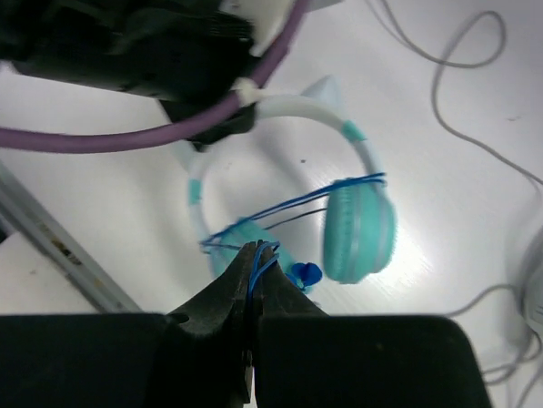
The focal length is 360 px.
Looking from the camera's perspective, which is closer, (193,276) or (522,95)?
(193,276)

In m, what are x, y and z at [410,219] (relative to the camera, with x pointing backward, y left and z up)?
(-0.448, -0.174, -0.020)

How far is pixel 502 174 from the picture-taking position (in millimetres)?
467

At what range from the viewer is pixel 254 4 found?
0.198 metres

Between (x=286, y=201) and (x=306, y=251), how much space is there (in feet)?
0.210

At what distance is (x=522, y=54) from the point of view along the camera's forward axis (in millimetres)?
490

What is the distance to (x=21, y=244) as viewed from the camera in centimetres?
39.7

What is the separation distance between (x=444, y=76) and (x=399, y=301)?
0.300 m

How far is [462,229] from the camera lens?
1.486 feet

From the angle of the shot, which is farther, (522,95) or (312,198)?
(522,95)

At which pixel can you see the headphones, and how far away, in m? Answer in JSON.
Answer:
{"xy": [359, 227], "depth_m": 0.286}

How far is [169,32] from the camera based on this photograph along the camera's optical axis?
0.190 meters

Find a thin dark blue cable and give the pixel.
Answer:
[305, 199]

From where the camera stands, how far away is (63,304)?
1.291 feet

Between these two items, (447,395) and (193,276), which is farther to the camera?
(193,276)

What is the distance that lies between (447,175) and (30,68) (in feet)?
1.479

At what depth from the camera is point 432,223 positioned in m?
0.450

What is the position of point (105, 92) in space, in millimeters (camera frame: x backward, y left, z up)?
(-431, 201, 135)

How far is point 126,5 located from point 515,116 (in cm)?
51.7
